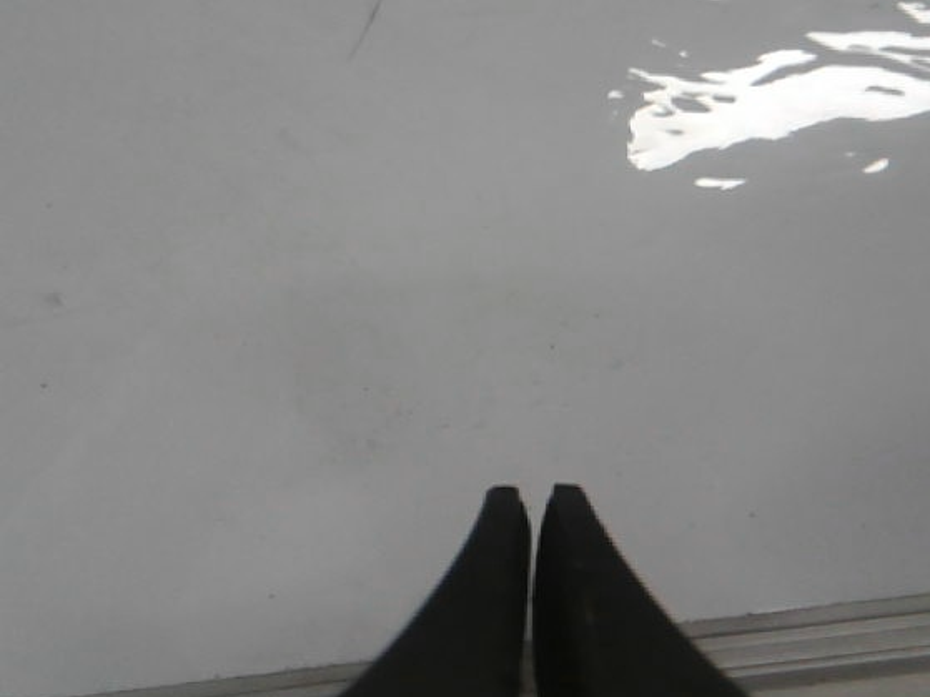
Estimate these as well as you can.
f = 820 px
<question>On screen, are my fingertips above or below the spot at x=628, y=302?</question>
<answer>Below</answer>
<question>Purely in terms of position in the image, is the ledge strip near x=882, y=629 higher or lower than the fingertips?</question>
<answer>Lower</answer>
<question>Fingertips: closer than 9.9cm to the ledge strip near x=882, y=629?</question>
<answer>Yes</answer>
